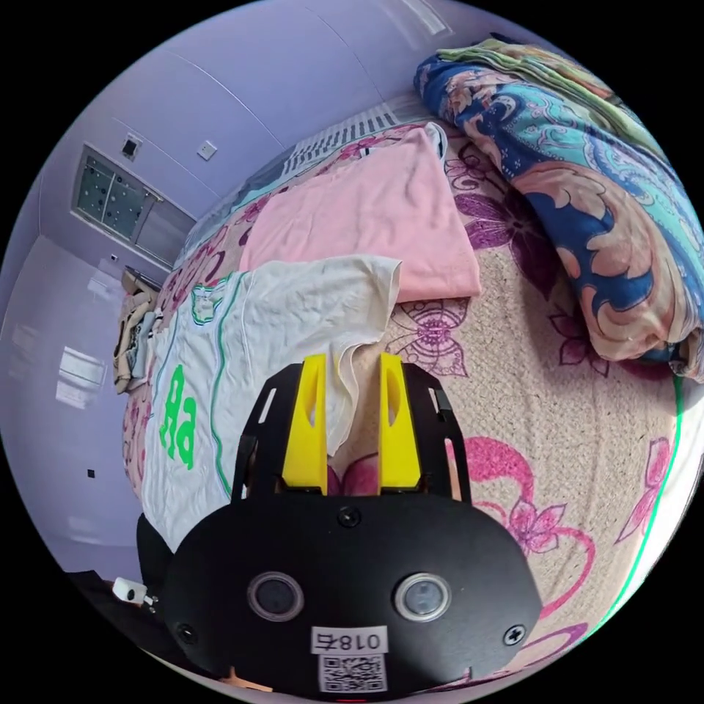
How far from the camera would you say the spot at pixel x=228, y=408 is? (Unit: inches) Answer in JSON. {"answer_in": 9.6}
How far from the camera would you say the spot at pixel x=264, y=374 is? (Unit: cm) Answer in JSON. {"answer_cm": 21.4}
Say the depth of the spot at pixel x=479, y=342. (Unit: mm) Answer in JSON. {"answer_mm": 145}
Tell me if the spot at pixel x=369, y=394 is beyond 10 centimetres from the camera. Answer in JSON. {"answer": true}
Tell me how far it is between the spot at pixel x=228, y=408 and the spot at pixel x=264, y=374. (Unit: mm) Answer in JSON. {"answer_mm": 90}
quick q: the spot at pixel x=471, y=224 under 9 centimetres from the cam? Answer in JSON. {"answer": false}
